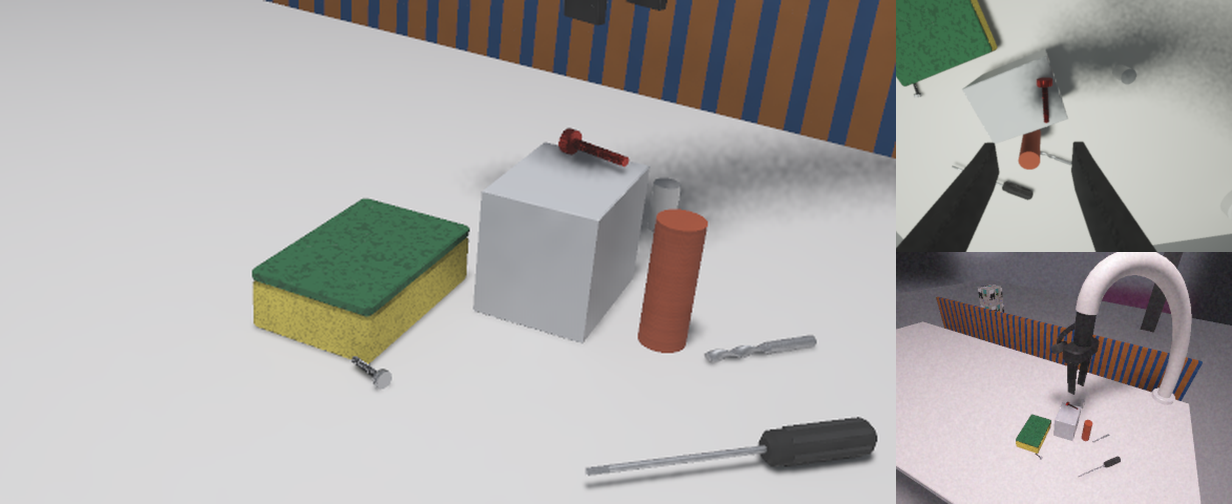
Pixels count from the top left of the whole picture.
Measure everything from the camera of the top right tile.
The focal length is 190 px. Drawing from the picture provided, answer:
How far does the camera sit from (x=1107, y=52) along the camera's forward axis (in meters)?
0.248

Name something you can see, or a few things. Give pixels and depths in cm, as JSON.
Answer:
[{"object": "box", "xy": [1015, 98], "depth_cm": 18.4}, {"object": "bolt", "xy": [1045, 84], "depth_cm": 16.8}, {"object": "cylinder", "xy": [1030, 151], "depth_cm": 21.6}, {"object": "sponge", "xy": [928, 28], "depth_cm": 18.4}, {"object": "screwdriver", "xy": [1012, 189], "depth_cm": 30.7}, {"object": "cap", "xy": [1124, 73], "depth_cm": 22.9}]

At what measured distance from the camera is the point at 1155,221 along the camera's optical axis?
397mm

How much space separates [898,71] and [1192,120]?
0.384 m

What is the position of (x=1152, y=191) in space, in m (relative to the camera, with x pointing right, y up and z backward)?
(0.158, -0.118, -0.359)

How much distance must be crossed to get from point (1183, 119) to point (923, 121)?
1.223 feet

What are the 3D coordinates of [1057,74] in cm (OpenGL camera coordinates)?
(-1.0, 6.5, -25.2)

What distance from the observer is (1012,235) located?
0.380m

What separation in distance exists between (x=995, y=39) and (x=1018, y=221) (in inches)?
12.62

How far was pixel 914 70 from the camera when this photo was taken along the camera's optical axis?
0.198 metres

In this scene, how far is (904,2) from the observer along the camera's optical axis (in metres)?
0.173

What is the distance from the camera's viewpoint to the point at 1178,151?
0.325 m

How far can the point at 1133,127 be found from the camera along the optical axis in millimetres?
297

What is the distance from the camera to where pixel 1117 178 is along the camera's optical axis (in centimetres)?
33.7

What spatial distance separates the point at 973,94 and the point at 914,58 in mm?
83

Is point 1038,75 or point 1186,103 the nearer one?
point 1038,75
